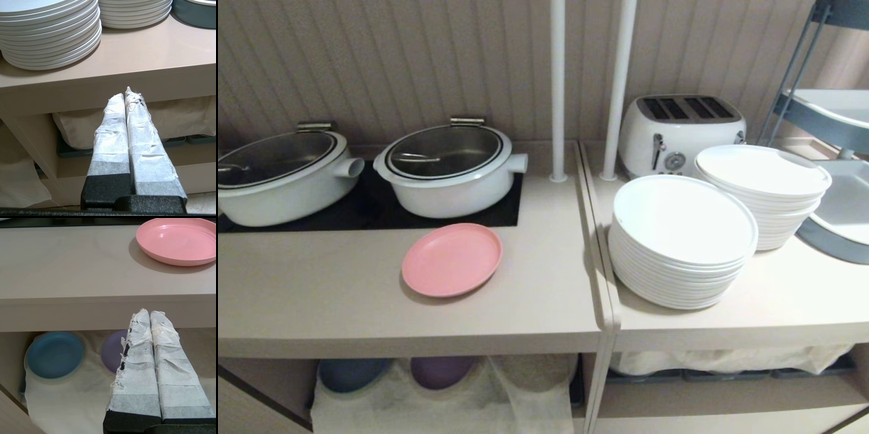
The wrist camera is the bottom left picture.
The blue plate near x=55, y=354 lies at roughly 79 cm from the camera.
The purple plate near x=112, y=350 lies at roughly 78 cm from the camera.
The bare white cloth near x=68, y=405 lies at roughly 73 cm from the camera.
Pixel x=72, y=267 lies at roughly 44 cm from the camera.
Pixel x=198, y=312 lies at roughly 39 cm from the camera.
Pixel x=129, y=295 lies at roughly 37 cm from the camera.
